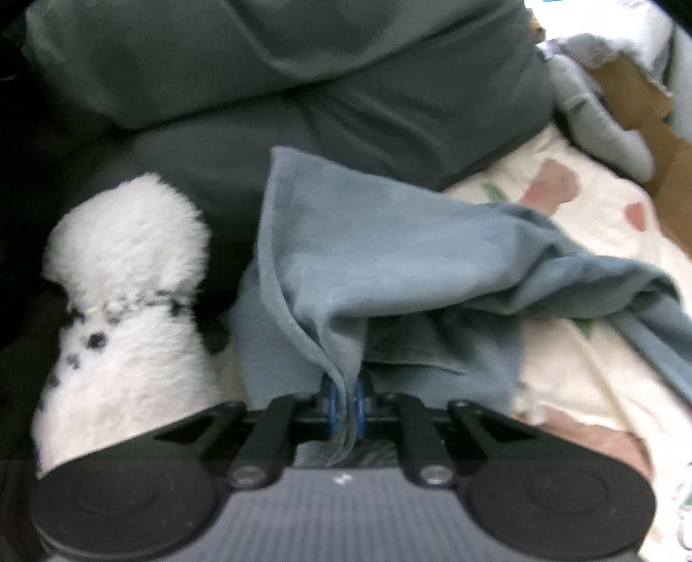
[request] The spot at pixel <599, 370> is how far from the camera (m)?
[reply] 0.273 m
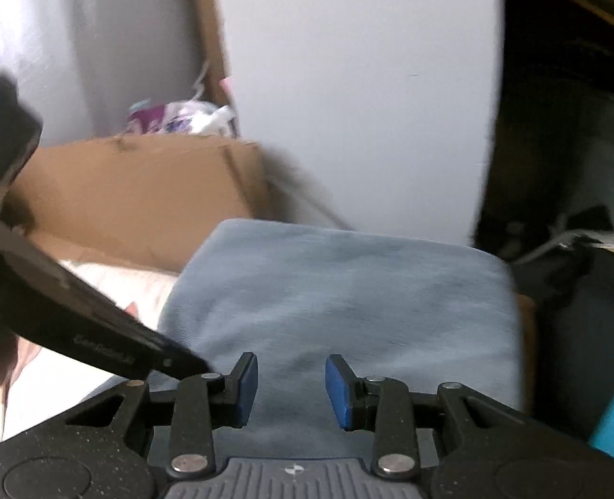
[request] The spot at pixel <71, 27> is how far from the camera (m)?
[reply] 0.400 m
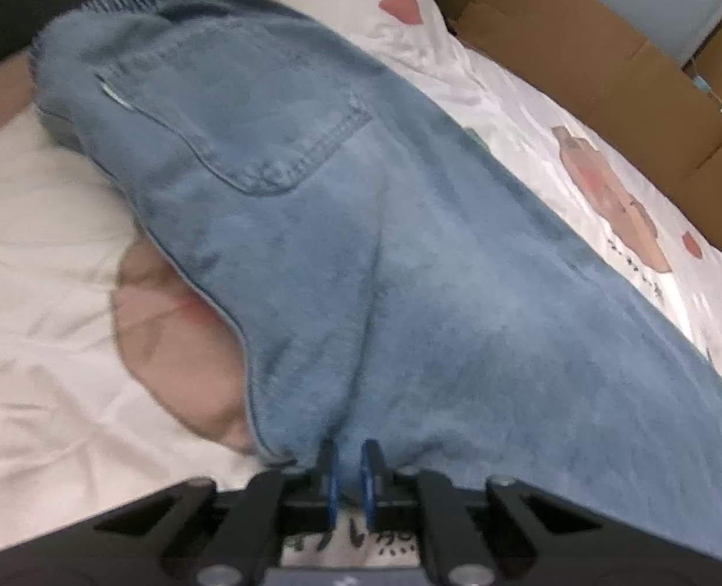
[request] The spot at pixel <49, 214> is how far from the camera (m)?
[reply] 0.200 m
